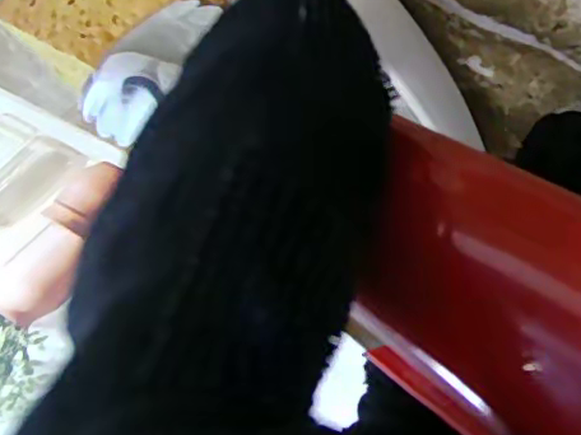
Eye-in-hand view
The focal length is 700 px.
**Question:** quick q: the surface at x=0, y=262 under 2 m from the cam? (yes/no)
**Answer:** Yes.

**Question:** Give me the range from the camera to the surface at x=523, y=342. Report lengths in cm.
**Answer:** About 7.8 cm.

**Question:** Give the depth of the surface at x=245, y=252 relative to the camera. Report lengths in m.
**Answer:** About 0.068 m.

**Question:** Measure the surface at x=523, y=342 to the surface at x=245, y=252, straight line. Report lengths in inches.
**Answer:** About 1.3 in.

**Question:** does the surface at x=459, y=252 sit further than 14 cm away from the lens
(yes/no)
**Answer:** No.

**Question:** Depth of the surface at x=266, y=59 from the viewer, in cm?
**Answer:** About 7.5 cm.

